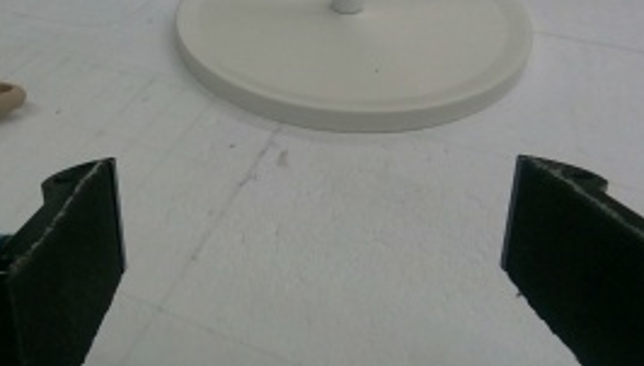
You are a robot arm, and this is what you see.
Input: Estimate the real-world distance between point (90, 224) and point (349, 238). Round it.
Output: Roughly 13 cm.
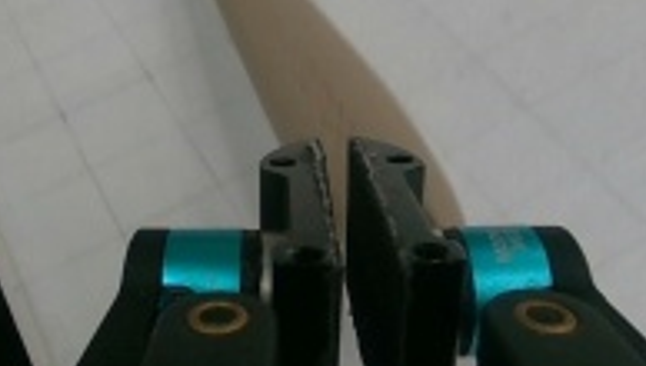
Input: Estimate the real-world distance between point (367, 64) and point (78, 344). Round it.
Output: Roughly 10 cm.
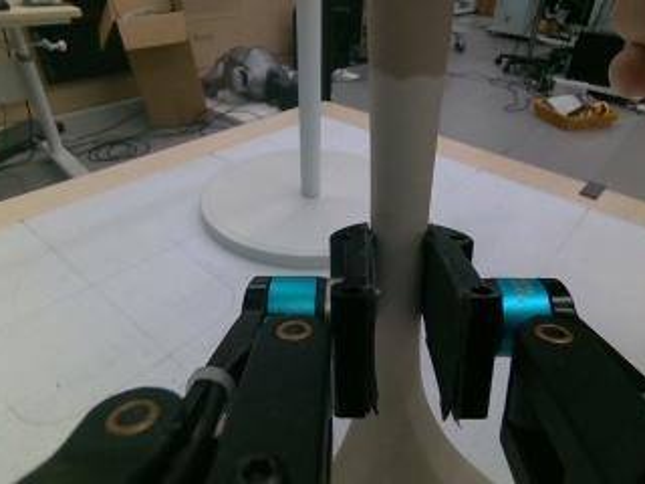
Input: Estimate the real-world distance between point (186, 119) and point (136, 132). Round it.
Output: Roughly 25 cm.
